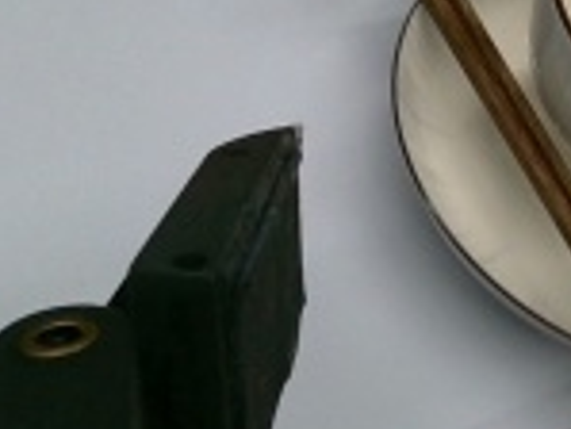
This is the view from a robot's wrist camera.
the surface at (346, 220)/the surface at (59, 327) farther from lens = surface at (346, 220)
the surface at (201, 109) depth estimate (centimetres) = 28
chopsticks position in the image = (523, 132)
